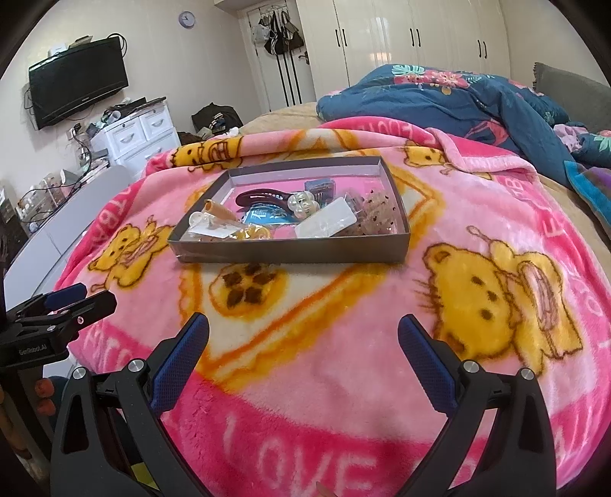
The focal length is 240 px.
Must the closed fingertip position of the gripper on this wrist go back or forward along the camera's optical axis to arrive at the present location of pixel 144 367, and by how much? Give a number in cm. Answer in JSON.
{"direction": "back", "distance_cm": 6.9}

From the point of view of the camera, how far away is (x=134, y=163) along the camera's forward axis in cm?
109.5

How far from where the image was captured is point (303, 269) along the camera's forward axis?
26.0cm

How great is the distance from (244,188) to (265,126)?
71.4 cm

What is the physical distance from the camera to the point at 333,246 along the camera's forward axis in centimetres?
24.1

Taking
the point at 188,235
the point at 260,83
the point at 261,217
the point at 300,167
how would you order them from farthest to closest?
the point at 260,83, the point at 300,167, the point at 261,217, the point at 188,235

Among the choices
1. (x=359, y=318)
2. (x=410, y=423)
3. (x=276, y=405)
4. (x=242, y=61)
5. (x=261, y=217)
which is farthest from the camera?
(x=242, y=61)

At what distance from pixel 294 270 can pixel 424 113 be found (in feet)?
1.695

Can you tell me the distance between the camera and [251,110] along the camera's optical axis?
2826mm

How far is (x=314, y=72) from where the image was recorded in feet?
6.784

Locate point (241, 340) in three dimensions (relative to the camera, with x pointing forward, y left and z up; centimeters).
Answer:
(19.9, 5.7, -8.1)

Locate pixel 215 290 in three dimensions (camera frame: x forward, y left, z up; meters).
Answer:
(0.252, 0.100, -0.045)

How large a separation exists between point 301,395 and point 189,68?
8.848 ft

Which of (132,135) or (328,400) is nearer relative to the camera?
(328,400)

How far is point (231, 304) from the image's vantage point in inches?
9.13

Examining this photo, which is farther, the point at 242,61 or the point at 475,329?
the point at 242,61

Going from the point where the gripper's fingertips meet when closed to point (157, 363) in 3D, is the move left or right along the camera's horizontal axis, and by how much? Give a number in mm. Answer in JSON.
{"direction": "left", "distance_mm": 54}

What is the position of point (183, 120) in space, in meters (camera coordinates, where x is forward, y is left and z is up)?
(1.772, 1.150, 1.253)

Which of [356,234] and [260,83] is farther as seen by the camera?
[260,83]

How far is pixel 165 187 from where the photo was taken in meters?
0.487

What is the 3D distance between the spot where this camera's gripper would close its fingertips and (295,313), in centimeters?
8.8

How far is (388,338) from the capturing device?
0.178 meters

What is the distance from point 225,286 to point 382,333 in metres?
0.174

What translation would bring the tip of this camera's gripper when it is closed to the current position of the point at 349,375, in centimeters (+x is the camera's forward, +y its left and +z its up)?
(3.1, -3.4, -5.9)

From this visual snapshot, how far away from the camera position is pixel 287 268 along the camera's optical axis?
26.4 cm

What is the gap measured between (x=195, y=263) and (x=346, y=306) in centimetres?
20.8

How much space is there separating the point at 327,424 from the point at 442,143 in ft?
1.768
